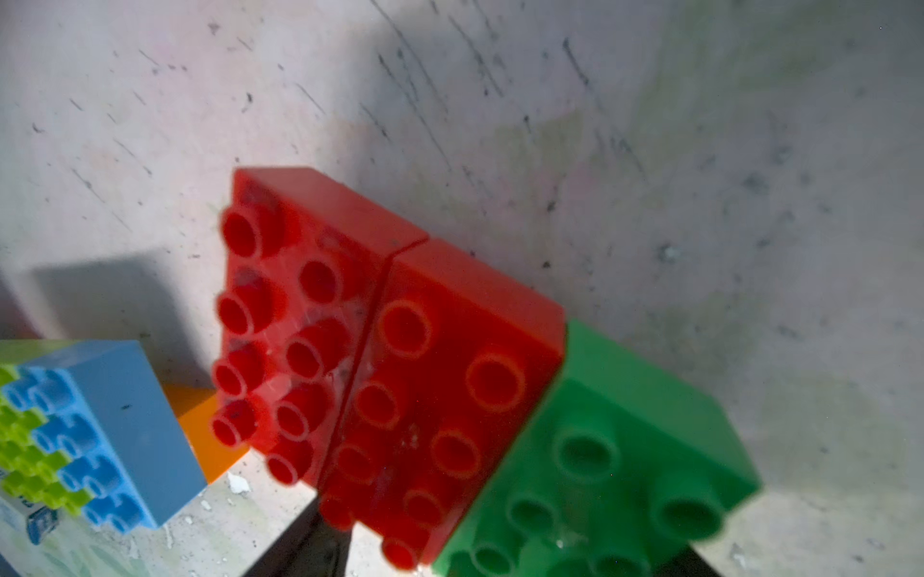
in-plane offset from the gripper's centerline to the green brick at pixel (623,473) (meters; use signs: + is right and down): 0.02, -0.04
